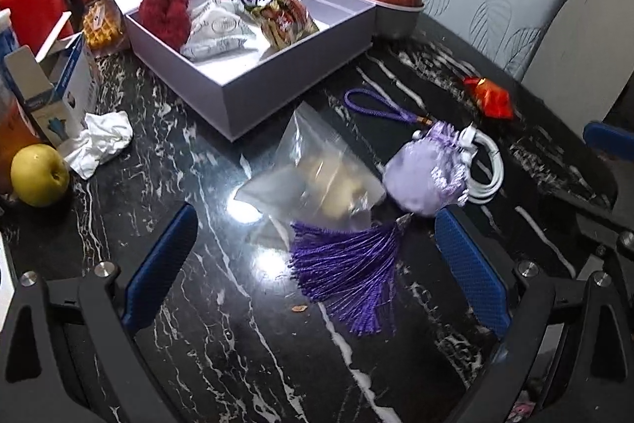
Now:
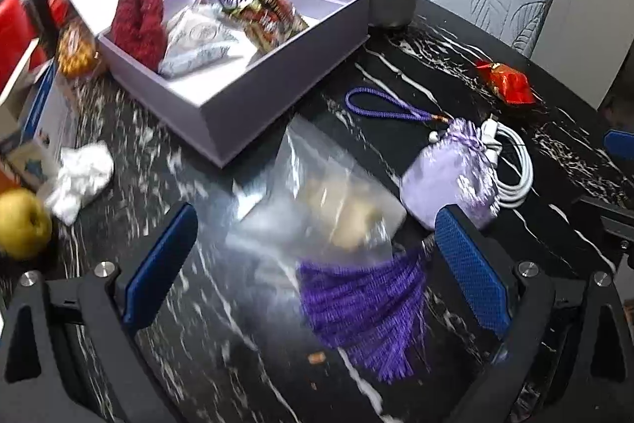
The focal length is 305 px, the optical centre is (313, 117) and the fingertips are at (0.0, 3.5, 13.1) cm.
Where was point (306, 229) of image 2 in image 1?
[302, 194]
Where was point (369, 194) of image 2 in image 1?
[356, 173]
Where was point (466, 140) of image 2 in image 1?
[443, 139]
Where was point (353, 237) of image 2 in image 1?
[340, 205]
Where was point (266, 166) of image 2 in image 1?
[271, 146]
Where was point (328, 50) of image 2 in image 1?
[335, 53]
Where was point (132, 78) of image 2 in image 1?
[154, 57]
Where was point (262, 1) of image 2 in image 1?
[281, 2]
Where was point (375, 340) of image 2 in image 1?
[350, 297]
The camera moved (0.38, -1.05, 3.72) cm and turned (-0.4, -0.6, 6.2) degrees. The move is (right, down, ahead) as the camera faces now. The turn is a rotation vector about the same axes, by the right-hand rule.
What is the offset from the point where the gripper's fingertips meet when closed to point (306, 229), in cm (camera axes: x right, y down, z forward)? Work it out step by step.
In image 1: (302, 194)
Lens distortion: too large to triangulate
Depth by eye ≈ 14.1 cm
Right of the camera ≈ -0.3 cm
Down from the camera ≈ 5.4 cm
Offset = (right, down, depth) - fingertips = (-0.3, 5.4, 14.1) - (0.0, 3.5, 13.1) = (-0.3, 1.9, 1.0) cm
Would the fingertips close on that exact spot? no
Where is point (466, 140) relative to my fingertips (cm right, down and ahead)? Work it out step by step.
In image 1: (443, 139)
Lens distortion: too large to triangulate
Depth by eye ≈ 18.2 cm
Right of the camera ≈ 10.1 cm
Down from the camera ≈ 1.5 cm
Offset = (right, down, depth) - fingertips = (10.1, 1.5, 18.2) - (0.0, 3.5, 13.1) = (10.1, -2.0, 5.1) cm
Would the fingertips close on that exact spot? no
